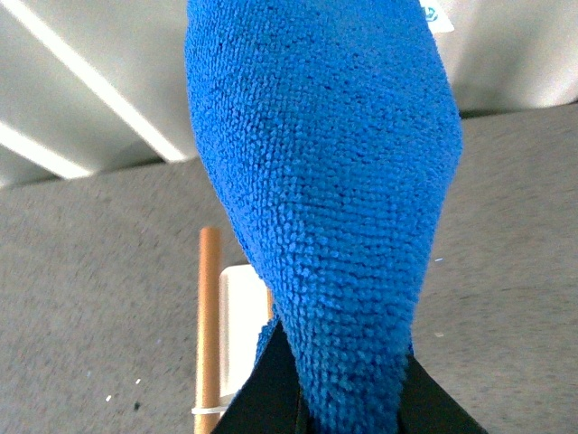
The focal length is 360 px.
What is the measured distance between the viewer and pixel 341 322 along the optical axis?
0.206 feet

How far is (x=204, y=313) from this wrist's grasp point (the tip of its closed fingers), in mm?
147

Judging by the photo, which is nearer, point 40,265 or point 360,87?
point 360,87

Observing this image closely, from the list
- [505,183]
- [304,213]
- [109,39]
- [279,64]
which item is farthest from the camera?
[505,183]

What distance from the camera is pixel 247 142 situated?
3.28 inches

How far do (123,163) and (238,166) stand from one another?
44.3 centimetres

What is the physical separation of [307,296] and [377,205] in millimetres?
24

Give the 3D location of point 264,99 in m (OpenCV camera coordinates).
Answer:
(-0.006, -0.029, 0.086)

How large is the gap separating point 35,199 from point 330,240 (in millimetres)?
529

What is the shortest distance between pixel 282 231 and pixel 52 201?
0.498 metres

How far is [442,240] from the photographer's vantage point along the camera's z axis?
1.188ft

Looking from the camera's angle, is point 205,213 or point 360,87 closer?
point 360,87

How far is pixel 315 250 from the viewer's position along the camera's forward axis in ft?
0.221

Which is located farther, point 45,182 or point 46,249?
point 45,182

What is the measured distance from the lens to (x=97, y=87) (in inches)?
12.50

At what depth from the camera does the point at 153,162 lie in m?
0.463

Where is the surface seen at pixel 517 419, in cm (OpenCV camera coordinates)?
(19.2, 16.5, 30.0)

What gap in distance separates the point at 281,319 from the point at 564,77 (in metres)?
0.437

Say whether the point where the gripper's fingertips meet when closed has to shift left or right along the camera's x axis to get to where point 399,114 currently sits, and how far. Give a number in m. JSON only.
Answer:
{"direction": "right", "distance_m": 0.019}

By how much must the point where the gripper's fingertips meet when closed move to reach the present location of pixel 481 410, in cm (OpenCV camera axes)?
(15.7, 13.9, 20.4)

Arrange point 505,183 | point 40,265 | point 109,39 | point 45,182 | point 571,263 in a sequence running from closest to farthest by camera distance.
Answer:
point 109,39 < point 571,263 < point 505,183 < point 40,265 < point 45,182

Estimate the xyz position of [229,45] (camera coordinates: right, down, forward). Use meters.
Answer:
(-0.016, -0.048, 0.097)

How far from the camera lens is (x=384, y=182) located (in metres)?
0.077

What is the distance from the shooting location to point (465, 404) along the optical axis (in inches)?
12.17

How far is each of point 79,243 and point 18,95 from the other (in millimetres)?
172

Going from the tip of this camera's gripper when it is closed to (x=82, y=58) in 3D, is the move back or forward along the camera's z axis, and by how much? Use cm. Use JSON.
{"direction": "forward", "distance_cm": 17.4}

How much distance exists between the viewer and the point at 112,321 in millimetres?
389
